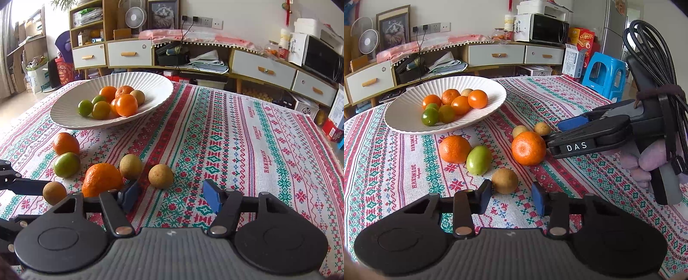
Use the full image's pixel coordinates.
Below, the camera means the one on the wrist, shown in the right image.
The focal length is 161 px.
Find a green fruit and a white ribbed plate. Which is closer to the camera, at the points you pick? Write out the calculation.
Green fruit: at (479, 160), depth ~ 16.5 cm
White ribbed plate: at (398, 116), depth ~ 20.7 cm
Compare the depths: 16.5 < 20.7
Closer to the camera: green fruit
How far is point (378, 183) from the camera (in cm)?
14.8
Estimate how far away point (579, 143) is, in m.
0.142
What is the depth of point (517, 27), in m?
1.102
